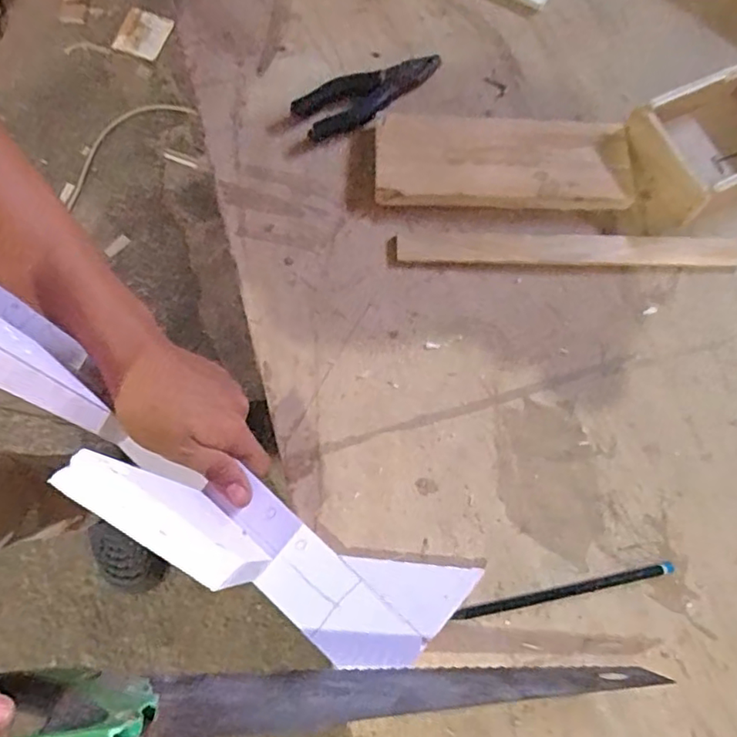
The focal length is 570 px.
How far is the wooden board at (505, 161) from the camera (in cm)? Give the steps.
Edges: (374, 161), (631, 168)
Real size ≈ 22.6 cm
Apparent size = √((631 − 374)² + (168 − 161)²) = 257 px
Depth = focal length × real size / apparent size = 570 × 22.6 / 257 = 50.1 cm
